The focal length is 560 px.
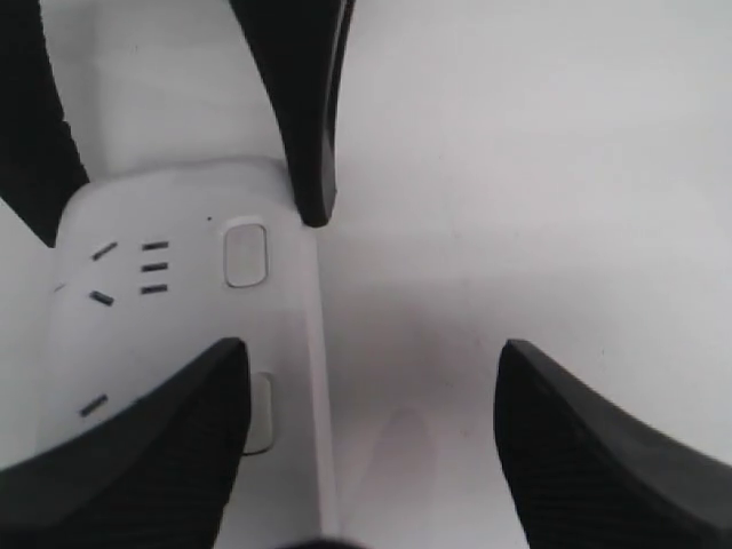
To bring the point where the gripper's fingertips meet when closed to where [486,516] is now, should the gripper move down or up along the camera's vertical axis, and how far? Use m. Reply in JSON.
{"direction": "down", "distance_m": 0.037}

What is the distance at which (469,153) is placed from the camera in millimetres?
189

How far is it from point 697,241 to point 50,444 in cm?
18.7

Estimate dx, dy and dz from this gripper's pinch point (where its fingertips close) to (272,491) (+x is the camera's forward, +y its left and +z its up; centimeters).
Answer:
(1.3, 2.3, -2.3)

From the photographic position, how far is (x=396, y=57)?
0.674 ft

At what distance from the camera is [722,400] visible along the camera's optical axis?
0.15 meters

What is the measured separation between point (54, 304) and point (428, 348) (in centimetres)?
10.4

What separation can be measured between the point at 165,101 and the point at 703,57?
190mm

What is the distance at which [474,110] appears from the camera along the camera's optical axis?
0.640 feet

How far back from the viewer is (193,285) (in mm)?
151

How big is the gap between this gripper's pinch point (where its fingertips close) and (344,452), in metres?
0.05

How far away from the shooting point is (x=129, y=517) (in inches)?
2.54

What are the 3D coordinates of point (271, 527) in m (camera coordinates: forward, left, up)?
(0.130, 0.021, -0.063)

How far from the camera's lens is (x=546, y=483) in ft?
0.31

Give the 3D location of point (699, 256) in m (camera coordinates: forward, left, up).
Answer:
(0.170, -0.100, -0.002)

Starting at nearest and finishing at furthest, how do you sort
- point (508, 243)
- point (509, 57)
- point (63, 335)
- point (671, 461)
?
1. point (671, 461)
2. point (63, 335)
3. point (508, 243)
4. point (509, 57)

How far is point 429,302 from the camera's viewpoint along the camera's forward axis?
172mm

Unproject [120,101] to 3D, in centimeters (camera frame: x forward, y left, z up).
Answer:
(21.1, 9.0, 5.6)

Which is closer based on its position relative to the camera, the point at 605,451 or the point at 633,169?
the point at 605,451

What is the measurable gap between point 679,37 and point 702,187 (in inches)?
2.28

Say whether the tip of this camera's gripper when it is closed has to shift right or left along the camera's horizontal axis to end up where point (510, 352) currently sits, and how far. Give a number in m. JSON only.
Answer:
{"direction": "right", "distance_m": 0.027}

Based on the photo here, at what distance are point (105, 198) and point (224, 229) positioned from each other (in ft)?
0.12

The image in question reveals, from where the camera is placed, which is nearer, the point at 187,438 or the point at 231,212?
the point at 187,438

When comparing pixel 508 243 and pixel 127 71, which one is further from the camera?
pixel 127 71

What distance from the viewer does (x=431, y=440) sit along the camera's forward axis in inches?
6.23

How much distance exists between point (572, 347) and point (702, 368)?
3.5cm

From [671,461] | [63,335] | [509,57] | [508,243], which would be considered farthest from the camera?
[509,57]
